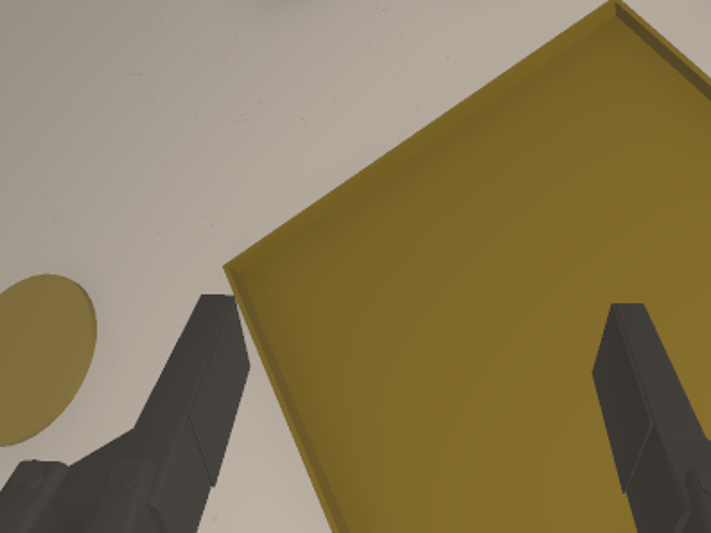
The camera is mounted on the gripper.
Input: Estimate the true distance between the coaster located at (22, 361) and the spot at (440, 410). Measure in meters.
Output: 0.235 metres.
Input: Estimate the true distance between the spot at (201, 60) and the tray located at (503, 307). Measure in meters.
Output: 0.257 metres.
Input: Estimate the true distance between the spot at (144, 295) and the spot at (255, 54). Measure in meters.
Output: 0.155 metres.
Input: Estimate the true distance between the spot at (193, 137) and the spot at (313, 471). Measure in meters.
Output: 0.212 metres.
